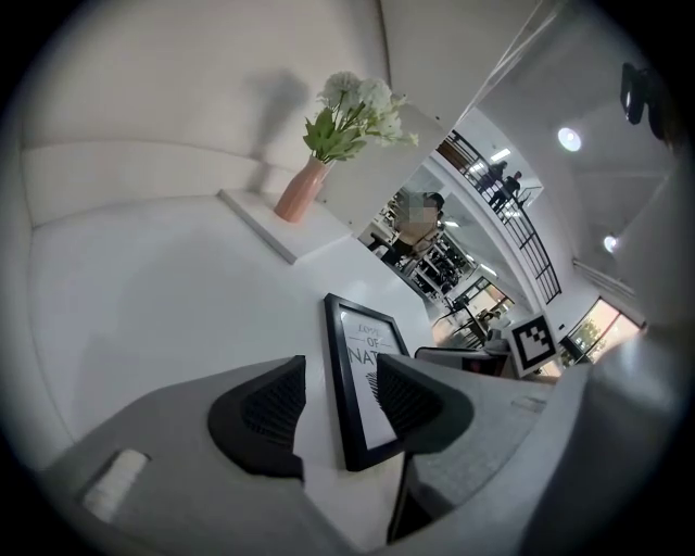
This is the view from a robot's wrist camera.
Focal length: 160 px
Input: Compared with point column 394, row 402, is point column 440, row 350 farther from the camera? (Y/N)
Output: Y
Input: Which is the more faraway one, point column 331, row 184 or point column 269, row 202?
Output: point column 331, row 184
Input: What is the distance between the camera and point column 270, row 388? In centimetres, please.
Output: 6.8 cm
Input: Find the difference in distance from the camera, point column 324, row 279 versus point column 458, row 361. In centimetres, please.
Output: 11.4 cm
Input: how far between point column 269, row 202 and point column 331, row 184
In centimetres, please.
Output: 32.2 cm
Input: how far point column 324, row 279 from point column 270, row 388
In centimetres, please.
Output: 20.7 cm
